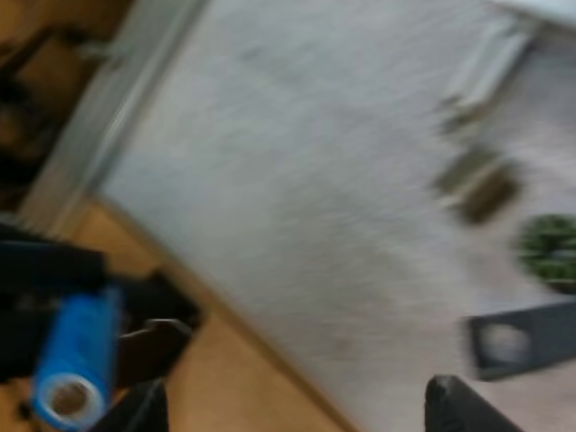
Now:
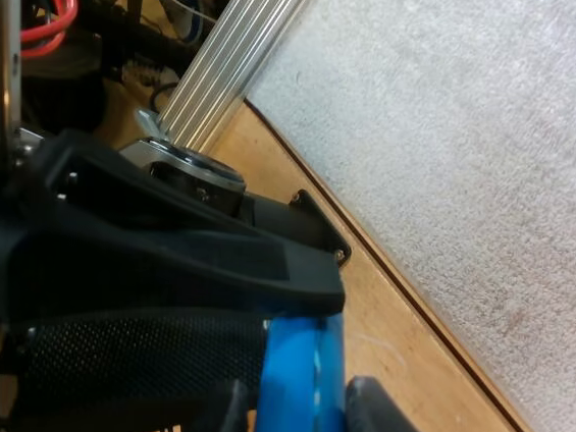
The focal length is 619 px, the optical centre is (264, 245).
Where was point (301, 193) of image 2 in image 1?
[156, 271]
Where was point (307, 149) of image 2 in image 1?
[157, 232]
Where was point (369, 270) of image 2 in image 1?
[222, 328]
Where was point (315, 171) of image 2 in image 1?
[166, 250]
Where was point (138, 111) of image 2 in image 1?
out of view
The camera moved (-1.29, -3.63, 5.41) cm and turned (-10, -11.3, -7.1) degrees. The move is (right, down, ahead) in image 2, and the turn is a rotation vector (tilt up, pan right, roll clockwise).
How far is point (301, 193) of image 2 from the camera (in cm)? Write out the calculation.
Match in image 1: (156, 271)
Lens distortion: small
With the camera's turn undone = (156, 271) rotated by (10, 11.3, 7.1) degrees = (283, 157)
Disparity in y = 157 − 193 = -36 px
Pixels from centre = 157 − 245 = -88 px
Depth = (focal length × move down − pixels from centre × move ahead) / disparity = (619 × (-3.63) − (-88) × 5.41) / (-36) = (-2246.97 − (-476.08)) / (-36) = -1770.89 / (-36) = 49.2 cm
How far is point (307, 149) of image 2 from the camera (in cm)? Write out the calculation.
Match in image 1: (157, 232)
Lens distortion: small
With the camera's turn undone = (157, 232) rotated by (10, 11.3, 7.1) degrees = (288, 118)
Disparity in y = 118 − 149 = -31 px
Pixels from centre = 118 − 245 = -127 px
Depth = (focal length × move down − pixels from centre × move ahead) / disparity = (619 × (-3.63) − (-127) × 5.41) / (-31) = (-2246.97 − (-687.07)) / (-31) = -1559.9 / (-31) = 50.3 cm
